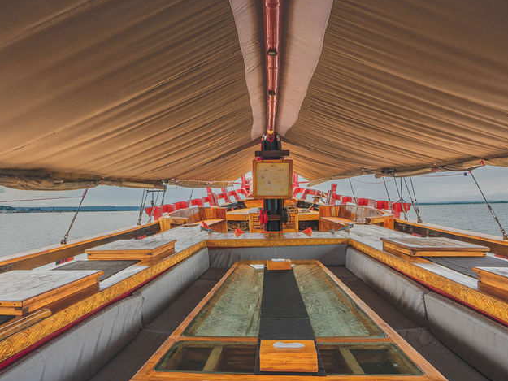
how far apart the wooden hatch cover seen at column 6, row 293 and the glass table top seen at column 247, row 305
1.20m
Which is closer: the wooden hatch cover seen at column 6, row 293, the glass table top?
the wooden hatch cover
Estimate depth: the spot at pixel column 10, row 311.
1.30m
